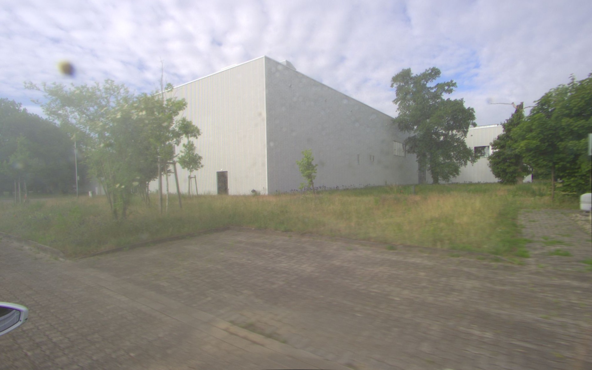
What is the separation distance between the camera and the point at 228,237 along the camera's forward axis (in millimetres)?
8338

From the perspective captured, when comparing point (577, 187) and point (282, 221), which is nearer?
point (282, 221)

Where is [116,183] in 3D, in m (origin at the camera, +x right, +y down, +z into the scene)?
(-4.72, -0.18, 7.94)

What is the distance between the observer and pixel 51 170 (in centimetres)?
4999

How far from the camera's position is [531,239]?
23.7ft

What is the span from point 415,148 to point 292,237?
2348 inches

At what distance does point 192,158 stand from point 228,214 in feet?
49.9

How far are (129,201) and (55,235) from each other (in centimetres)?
194

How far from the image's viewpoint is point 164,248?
7.23 m

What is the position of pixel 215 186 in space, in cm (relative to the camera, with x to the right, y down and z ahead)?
(-995, -48, 3741)

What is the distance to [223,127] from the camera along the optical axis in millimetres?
36217

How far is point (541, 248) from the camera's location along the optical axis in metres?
6.29

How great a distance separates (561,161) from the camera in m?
13.7

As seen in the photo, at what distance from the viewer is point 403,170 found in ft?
230

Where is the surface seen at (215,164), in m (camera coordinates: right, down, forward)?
(-9.89, -3.07, 37.25)

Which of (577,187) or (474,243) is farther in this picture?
(577,187)

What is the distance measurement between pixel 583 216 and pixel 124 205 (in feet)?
47.4

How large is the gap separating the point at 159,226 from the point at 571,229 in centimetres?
1121

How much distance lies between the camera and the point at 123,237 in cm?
744

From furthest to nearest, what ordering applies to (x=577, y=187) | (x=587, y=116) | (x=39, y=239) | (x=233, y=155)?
(x=233, y=155) > (x=577, y=187) > (x=587, y=116) > (x=39, y=239)

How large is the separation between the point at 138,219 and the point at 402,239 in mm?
7004

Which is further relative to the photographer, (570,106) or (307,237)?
(570,106)

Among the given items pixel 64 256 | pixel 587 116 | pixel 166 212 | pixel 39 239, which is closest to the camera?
pixel 64 256
